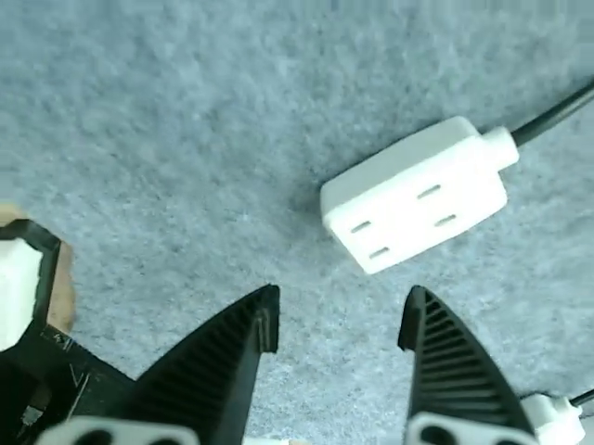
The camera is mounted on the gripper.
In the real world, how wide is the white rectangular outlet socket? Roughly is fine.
4 centimetres
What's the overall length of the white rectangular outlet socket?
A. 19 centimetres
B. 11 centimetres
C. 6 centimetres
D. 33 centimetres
C.
